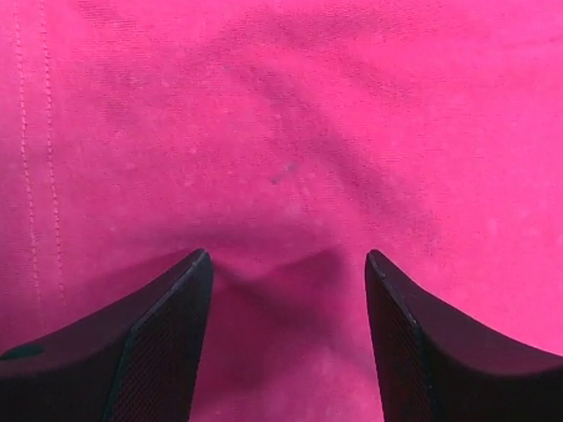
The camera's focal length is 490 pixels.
### Depth of the spot at (x=279, y=36) from the viewer, in mm? Digits only.
152

### What is the depth value of the spot at (x=333, y=346), in mm? Digits only.
164

### Please tell me the depth of the spot at (x=527, y=23) as seen from the camera. Answer in mm. Digits only.
166

